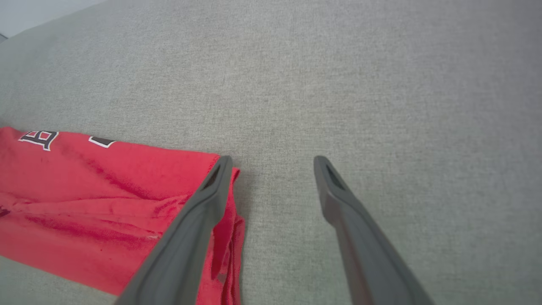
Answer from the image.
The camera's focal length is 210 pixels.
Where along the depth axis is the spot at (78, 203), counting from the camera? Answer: 18.7 cm
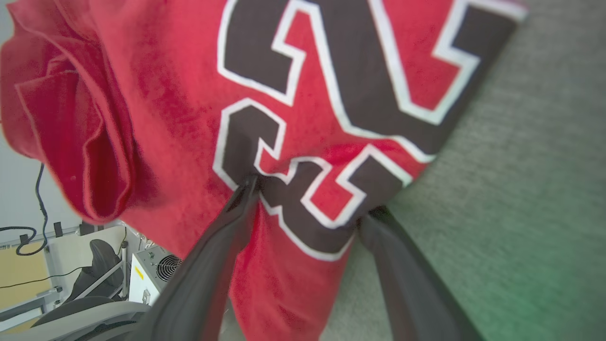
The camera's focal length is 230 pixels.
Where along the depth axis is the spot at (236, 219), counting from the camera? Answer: 7.8 cm
